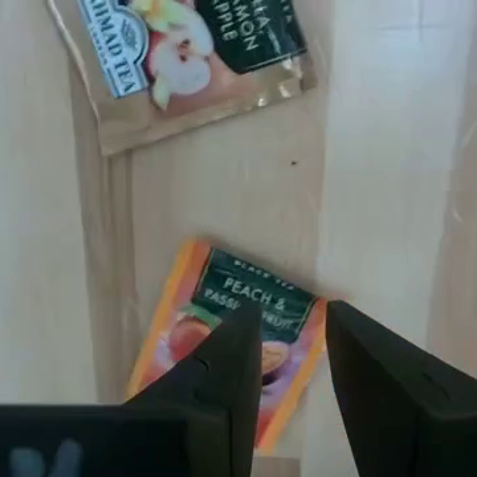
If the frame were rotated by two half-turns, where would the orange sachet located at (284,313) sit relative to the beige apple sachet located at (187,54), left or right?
right
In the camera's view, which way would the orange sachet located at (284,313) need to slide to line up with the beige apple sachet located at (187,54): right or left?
left
